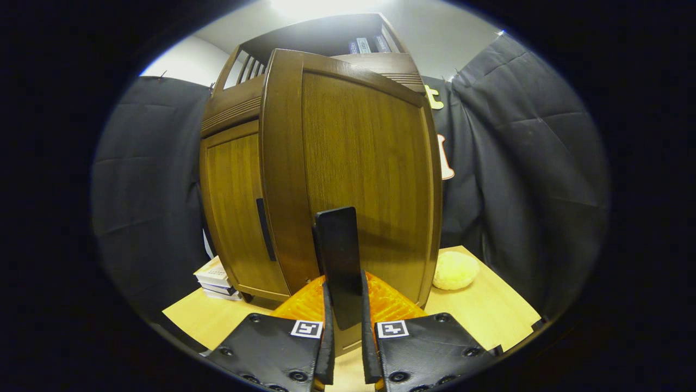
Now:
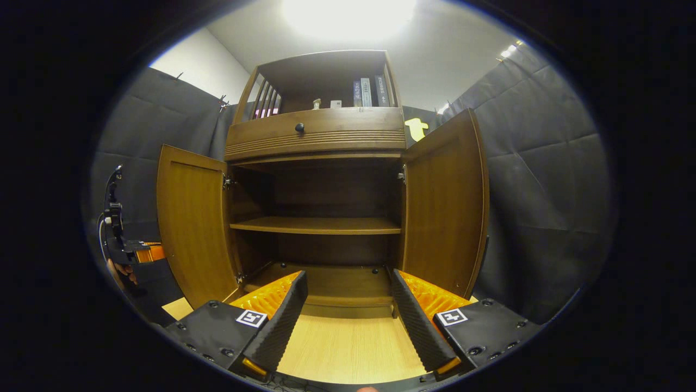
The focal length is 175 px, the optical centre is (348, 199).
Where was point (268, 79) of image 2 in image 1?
[252, 54]
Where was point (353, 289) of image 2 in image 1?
hidden
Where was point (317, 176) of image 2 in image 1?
hidden
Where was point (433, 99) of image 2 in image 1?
[441, 67]
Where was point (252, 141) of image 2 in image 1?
[229, 108]
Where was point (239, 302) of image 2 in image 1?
on the gripper
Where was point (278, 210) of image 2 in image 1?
hidden
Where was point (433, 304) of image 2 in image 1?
on the gripper
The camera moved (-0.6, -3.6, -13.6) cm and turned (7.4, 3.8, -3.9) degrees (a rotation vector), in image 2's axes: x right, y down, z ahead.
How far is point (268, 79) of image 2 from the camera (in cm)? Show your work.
In image 1: (252, 54)
Lens distortion: too large to triangulate
Depth ≈ 62.7 cm
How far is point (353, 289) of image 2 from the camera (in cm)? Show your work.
In image 1: hidden, so can't triangulate
Depth ≈ 54.7 cm
